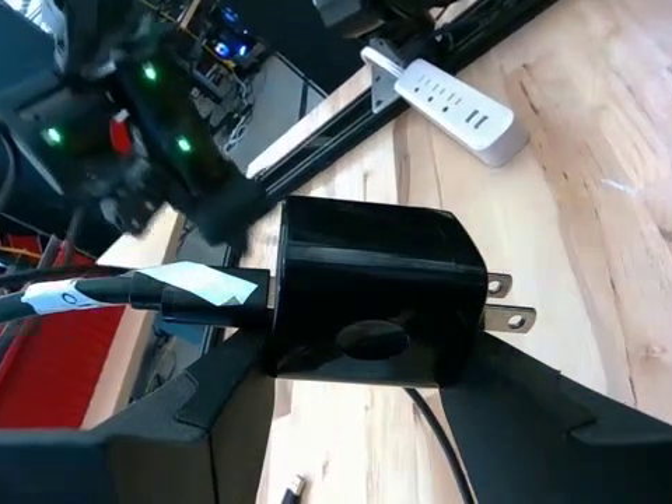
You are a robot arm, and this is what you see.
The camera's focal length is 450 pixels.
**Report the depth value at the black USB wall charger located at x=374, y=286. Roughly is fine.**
8 cm

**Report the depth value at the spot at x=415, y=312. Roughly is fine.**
9 cm

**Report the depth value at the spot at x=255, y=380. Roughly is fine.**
8 cm

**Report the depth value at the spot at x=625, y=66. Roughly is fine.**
36 cm

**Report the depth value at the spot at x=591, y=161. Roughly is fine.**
34 cm

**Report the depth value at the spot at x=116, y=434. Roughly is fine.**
4 cm

